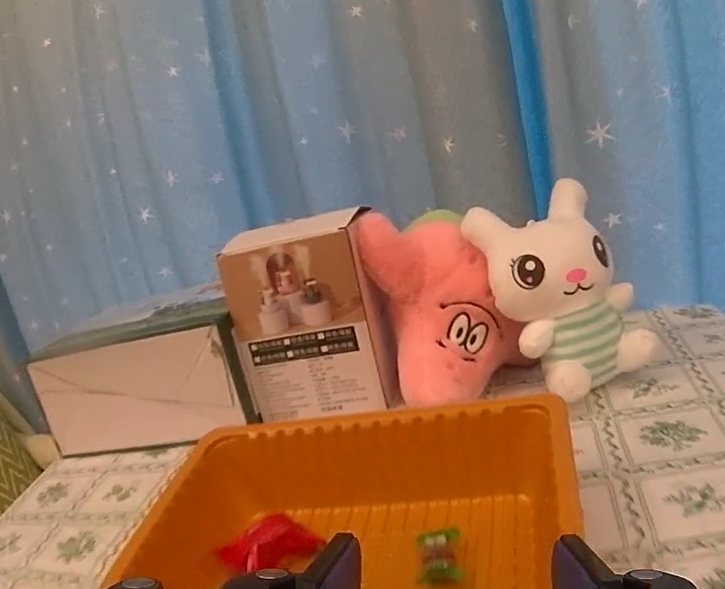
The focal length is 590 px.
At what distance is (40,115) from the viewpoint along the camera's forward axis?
3.506ft

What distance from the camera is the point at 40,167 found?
44.18 inches

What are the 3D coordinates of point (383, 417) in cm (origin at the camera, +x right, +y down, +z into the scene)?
(1.4, 8.5, 41.5)

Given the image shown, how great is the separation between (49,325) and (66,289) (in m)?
0.121

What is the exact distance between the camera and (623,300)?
0.513 m

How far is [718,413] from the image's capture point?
425mm

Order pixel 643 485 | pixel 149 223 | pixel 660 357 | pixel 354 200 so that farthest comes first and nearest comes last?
pixel 149 223, pixel 354 200, pixel 660 357, pixel 643 485

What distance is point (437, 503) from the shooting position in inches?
16.04

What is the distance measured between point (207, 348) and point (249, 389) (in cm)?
6.2

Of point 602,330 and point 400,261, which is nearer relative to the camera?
point 602,330

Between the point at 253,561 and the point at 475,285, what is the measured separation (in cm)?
31.5

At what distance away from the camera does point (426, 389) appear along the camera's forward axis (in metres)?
0.503

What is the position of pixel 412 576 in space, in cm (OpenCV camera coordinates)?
(2.8, 17.3, 34.4)

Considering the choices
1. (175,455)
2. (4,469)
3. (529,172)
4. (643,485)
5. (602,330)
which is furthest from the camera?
(4,469)

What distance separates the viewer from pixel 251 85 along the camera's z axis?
35.28 inches

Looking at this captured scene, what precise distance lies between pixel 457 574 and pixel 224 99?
80.4 cm

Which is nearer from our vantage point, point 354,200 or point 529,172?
point 529,172

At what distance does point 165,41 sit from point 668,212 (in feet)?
2.559

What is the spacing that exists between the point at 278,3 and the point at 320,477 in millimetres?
660

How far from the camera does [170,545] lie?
361 millimetres

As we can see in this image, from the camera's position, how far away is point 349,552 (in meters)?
0.112

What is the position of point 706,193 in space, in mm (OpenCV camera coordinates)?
(411, -140, 650)

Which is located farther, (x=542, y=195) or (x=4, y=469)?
(x=4, y=469)
